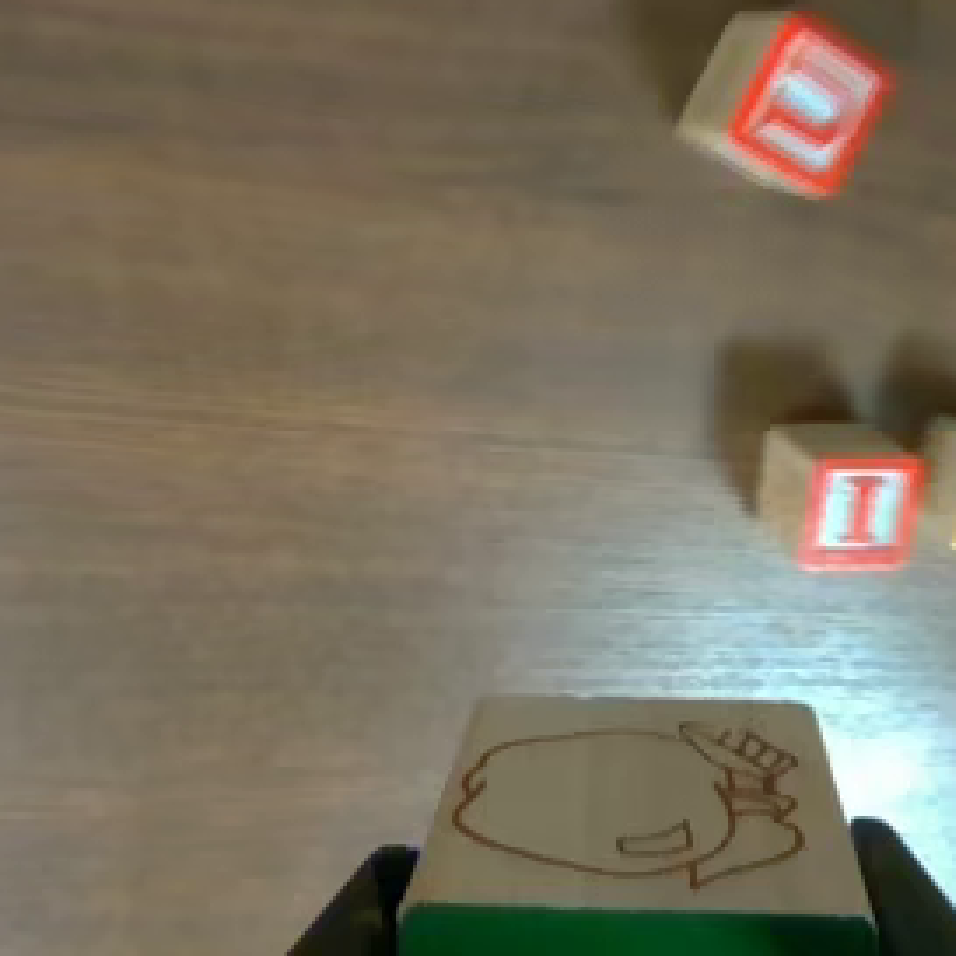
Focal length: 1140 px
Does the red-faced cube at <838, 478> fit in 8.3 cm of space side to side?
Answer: yep
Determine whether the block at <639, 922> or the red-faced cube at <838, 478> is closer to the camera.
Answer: block
